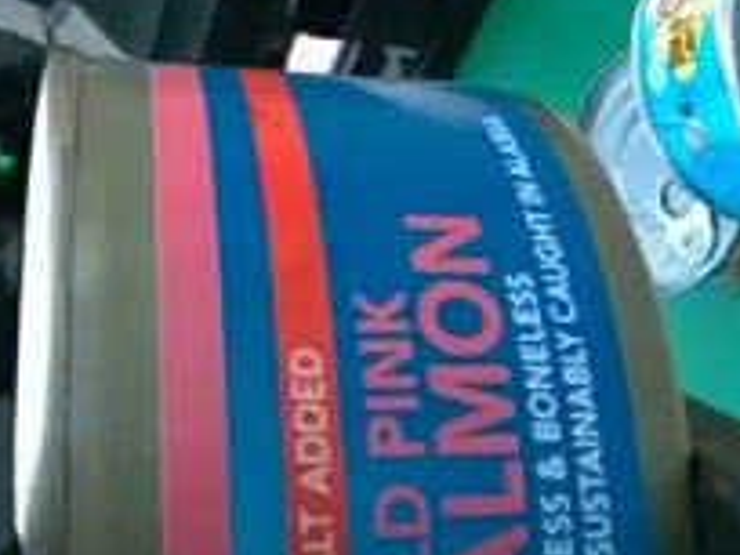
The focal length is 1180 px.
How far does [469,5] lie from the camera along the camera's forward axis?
21.52 inches

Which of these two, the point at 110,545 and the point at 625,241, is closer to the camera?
the point at 110,545

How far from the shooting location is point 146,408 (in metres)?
0.074

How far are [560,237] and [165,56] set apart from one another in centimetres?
40.9

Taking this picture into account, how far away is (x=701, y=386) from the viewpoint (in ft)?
1.492

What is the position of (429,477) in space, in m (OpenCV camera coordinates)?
(0.004, 0.013, 0.077)

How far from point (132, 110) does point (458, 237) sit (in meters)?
0.027

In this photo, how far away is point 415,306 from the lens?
82 millimetres

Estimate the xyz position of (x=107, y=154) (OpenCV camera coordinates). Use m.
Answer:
(-0.019, -0.009, 0.085)

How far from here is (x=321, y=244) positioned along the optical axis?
0.273 feet

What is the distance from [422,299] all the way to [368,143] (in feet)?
0.050

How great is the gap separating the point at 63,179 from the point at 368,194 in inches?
0.87

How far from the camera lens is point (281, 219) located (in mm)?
84

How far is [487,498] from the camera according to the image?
7.8cm

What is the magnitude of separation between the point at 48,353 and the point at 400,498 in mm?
24

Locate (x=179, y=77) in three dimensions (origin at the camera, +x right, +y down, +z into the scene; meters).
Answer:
(-0.015, -0.016, 0.094)

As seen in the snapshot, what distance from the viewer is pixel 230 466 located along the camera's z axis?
0.244 feet

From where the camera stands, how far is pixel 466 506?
7.7cm
